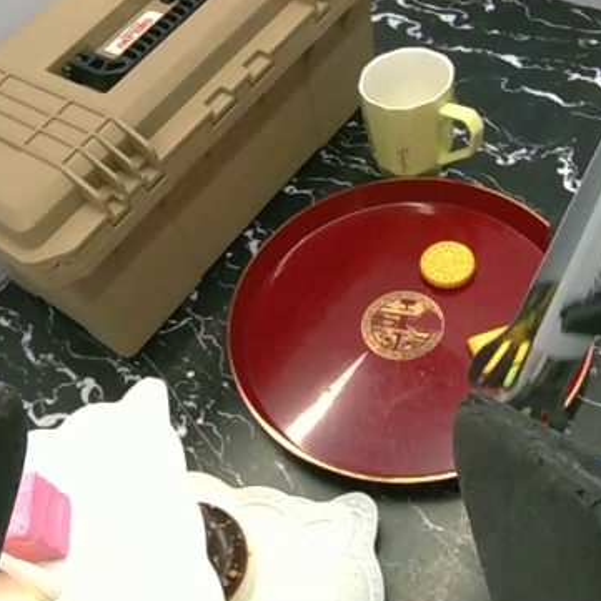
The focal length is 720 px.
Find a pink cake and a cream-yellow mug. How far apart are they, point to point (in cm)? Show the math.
Pink cake: pixel (39, 530), depth ≈ 29.5 cm
Cream-yellow mug: pixel (410, 107), depth ≈ 61.1 cm
Offset across the image ≈ 34.6 cm
Depth offset = 61.1 - 29.5 = 31.6 cm
Straight-line distance = √(offset across the image² + depth offset²) = √(34.6² + 31.6²) = 46.9 cm
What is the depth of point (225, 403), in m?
0.63
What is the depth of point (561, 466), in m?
0.10
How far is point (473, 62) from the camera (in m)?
0.79
